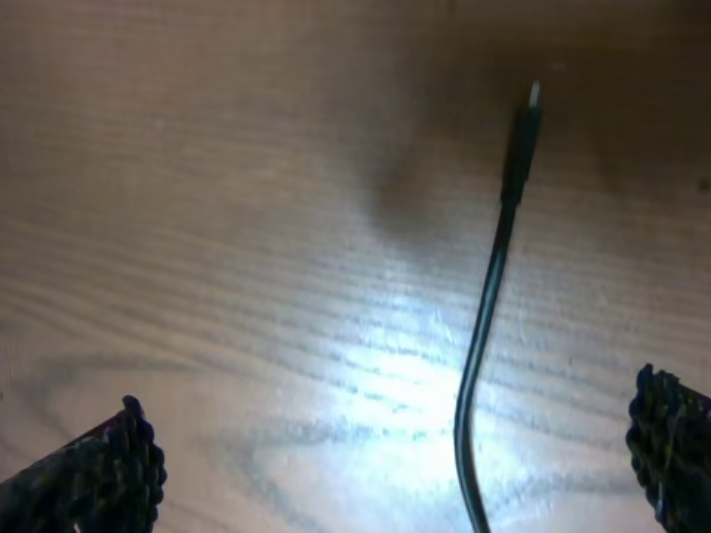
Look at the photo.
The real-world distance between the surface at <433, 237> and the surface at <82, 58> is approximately 6.1 in.
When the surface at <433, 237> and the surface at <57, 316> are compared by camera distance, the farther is the surface at <57, 316>.
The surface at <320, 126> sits 6.6 in from the camera.
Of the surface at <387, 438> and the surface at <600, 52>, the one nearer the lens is the surface at <600, 52>.
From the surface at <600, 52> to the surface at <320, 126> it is 3.6 in.
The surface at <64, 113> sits 7.9 in from the camera.
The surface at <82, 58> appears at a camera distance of 7.6 in.
